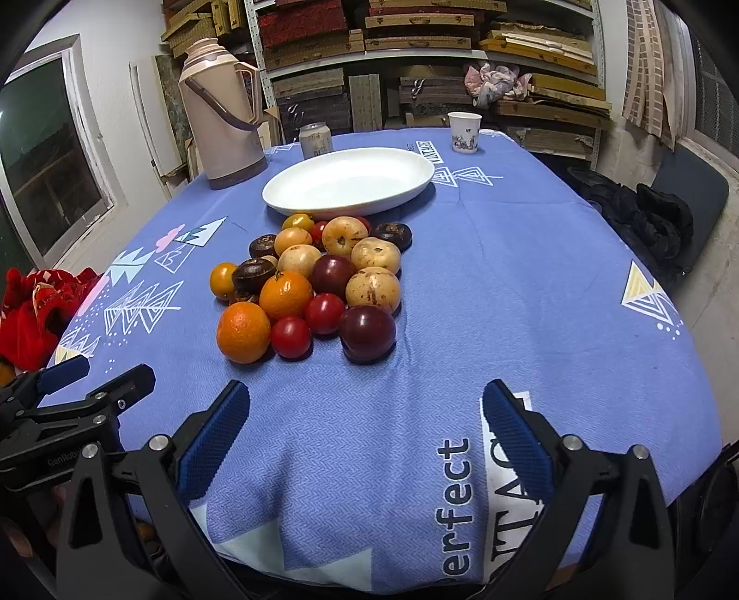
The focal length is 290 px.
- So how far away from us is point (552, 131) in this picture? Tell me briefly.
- Estimated at 41.1 inches.
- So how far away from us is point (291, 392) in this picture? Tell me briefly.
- Estimated at 7.5 inches.
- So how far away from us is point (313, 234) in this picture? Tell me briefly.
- Estimated at 11.8 inches.
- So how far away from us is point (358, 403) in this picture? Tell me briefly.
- Estimated at 7.1 inches.
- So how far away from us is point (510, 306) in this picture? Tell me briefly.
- Estimated at 8.7 inches.
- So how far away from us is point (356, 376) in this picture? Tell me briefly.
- Estimated at 7.7 inches.
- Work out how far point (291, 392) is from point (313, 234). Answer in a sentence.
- I'd say 6.9 inches.
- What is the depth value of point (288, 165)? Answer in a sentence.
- Its depth is about 22.7 inches.
